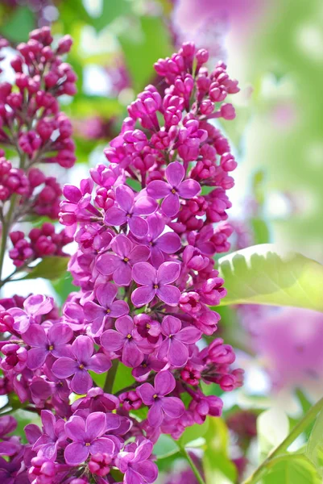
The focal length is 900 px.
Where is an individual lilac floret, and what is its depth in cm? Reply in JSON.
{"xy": [80, 365], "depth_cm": 28.9}
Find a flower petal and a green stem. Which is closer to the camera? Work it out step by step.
Flower petal: at (95, 425), depth: about 27.6 cm
Green stem: at (110, 377), depth: about 30.8 cm
Compare the depths: 27.6 < 30.8
Closer: flower petal
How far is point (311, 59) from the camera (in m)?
0.16
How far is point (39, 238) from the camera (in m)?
0.38
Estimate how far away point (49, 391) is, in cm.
29.5
